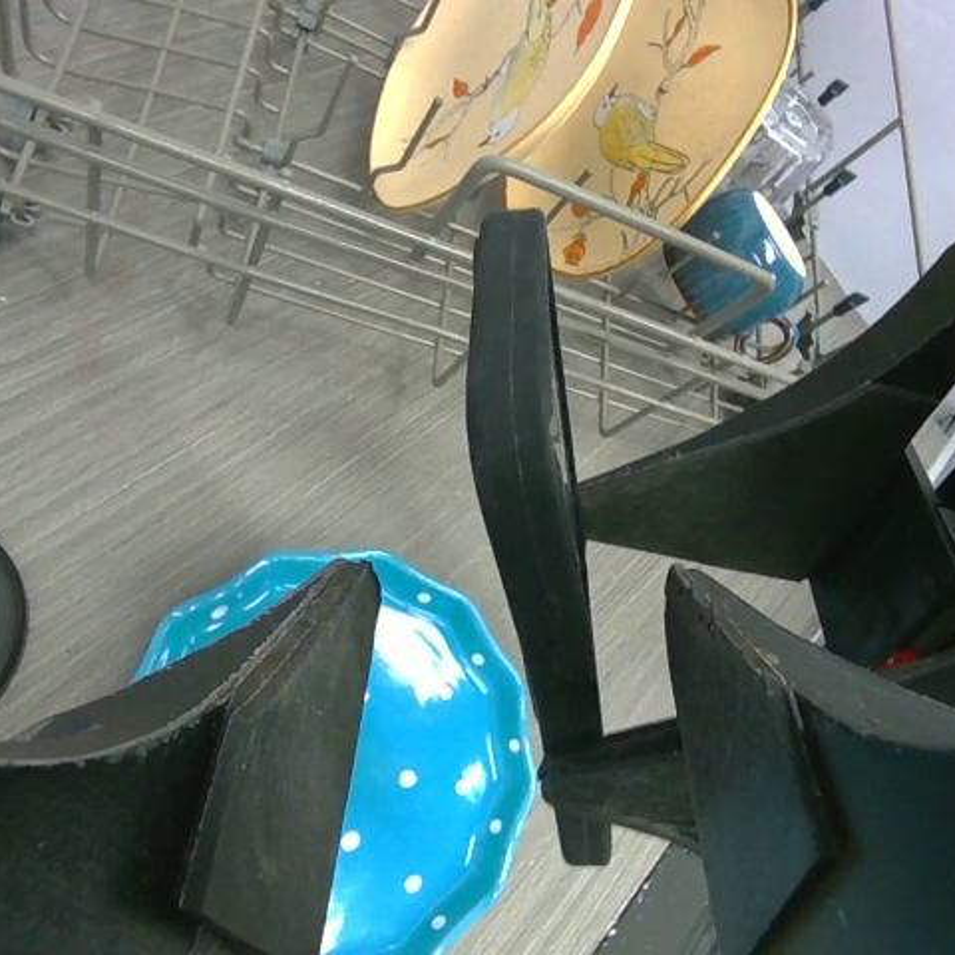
(1) how far forward along the gripper's pointing direction is the blue plate at [442, 776] relative to the finger tips
In millimetres, please. Leave out the unit.
Solution: 52
(2) Looking at this frame, should the TCP go left to align with the blue plate at [442, 776]? Yes or no?
Solution: yes
